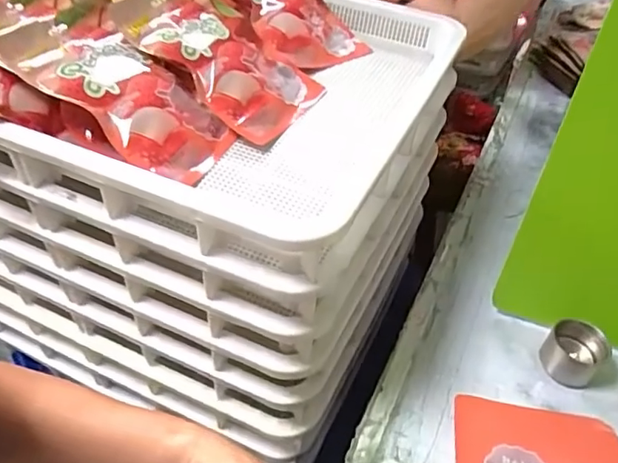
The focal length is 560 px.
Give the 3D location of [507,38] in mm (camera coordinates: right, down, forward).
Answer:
(424, -412, 1198)

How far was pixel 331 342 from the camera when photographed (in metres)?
0.57

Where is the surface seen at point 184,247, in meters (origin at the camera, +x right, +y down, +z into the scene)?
(-0.111, 0.014, 0.495)

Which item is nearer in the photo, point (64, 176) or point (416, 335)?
point (64, 176)

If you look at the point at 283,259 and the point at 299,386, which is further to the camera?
the point at 299,386

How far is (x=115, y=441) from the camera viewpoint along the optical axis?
1.308 feet

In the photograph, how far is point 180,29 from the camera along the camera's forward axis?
0.60 metres

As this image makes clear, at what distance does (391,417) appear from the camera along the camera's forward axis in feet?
1.96

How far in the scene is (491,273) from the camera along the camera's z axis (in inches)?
29.20

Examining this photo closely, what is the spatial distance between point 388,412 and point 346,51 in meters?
0.46

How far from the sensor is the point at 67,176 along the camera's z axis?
1.780ft

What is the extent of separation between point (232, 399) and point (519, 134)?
2.287 feet

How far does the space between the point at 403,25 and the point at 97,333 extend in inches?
22.54

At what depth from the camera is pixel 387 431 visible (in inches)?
23.07

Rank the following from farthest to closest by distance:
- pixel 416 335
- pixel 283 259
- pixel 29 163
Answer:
pixel 416 335 > pixel 29 163 > pixel 283 259

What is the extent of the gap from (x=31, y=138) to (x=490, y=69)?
1051 millimetres

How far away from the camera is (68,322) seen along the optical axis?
28.65 inches

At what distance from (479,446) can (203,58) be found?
0.49 meters

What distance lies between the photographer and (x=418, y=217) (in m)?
0.89

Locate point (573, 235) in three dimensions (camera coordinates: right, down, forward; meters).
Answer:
(0.312, 0.005, 0.662)

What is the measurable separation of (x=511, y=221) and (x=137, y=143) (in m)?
0.56

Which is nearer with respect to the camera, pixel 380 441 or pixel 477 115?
pixel 380 441

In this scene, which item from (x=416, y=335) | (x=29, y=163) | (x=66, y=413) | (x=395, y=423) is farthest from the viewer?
(x=416, y=335)
